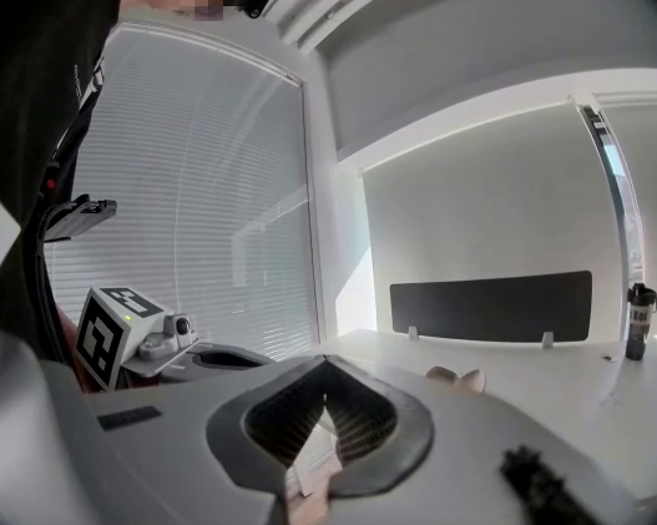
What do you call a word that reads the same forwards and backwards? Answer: A word that reads the same in both directions is called a palindrome.
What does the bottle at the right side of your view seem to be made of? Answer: Plastic or coated metal
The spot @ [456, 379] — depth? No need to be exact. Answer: around 403 millimeters
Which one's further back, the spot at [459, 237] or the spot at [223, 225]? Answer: the spot at [459, 237]
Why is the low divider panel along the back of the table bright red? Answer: The divider panel isn't red; it's dark grey.
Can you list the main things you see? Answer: A white table, a dark divider panel, a bottle, window blinds, a cube with black-and-white markers, a person in dark clothing and gripper parts
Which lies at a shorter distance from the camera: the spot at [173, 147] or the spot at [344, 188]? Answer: the spot at [173, 147]
